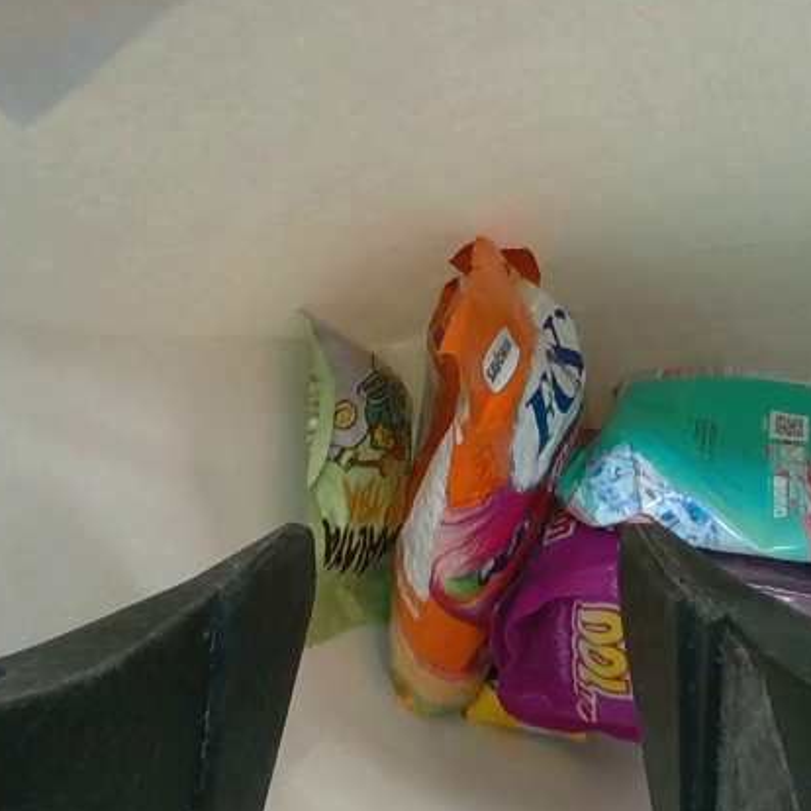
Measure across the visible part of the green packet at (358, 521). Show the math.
Actual size ≈ 9.3 cm
Edges: (358, 347), (358, 623)
Apparent size = 623 − 347 = 276 px
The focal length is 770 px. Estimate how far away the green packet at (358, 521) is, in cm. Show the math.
Distance = focal length × actual size / apparent size = 770 × 9.3 / 276 = 25.9 cm
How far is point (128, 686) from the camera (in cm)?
7.3
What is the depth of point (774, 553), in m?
0.211
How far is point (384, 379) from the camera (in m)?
0.256
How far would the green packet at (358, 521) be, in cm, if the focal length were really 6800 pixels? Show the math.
Distance = focal length × actual size / apparent size = 6800 × 9.3 / 276 = 229.1 cm
